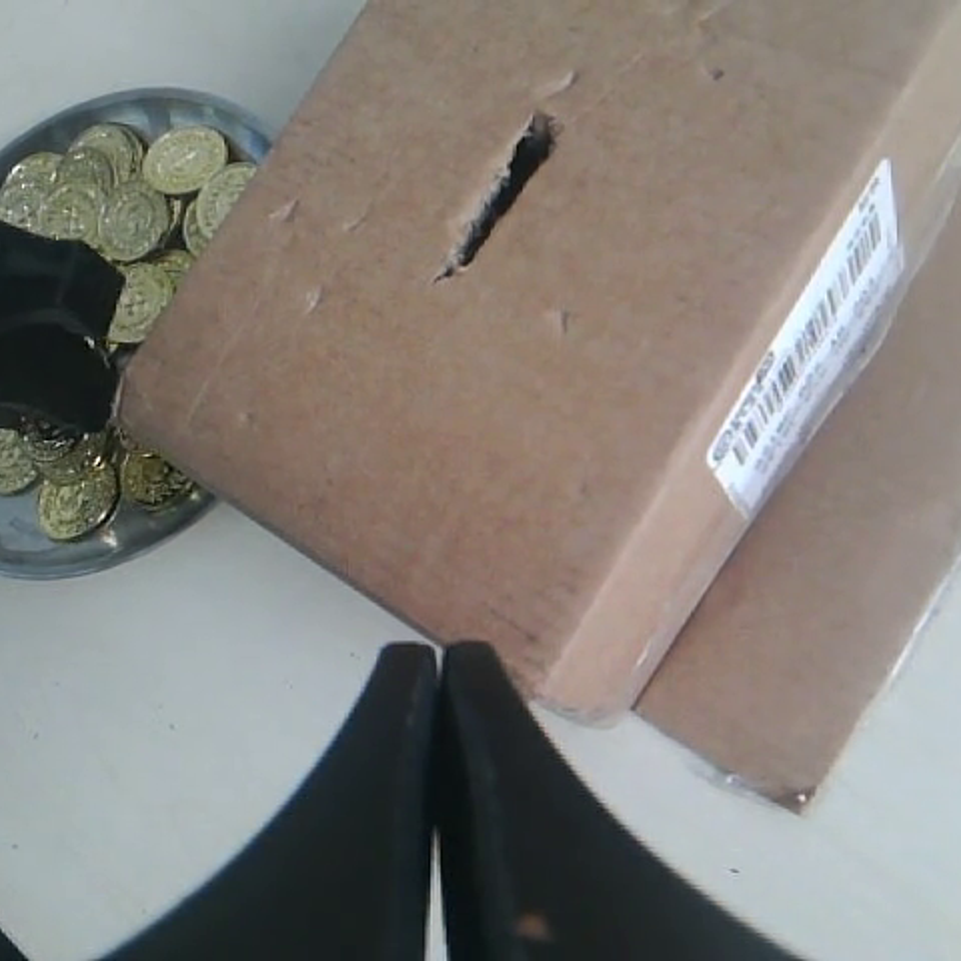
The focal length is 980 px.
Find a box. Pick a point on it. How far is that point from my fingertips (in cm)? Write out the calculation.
Where the fingertips would meet: pixel (429, 705), depth ~ 12.0 cm
Box: pixel (483, 345), depth ~ 21.7 cm
Ahead = object depth - fingertip depth = 21.7 - 12.0 = 9.7 cm
Right of the fingertips ~ 1.2 cm
Down from the fingertips ~ -5.3 cm
Distance = sqrt(ahead**2 + right**2 + down**2) = sqrt(9.7**2 + 1.2**2 + (-5.3)**2) = 11.1 cm
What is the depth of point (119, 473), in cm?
36.7
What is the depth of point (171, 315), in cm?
24.8
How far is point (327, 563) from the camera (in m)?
0.21
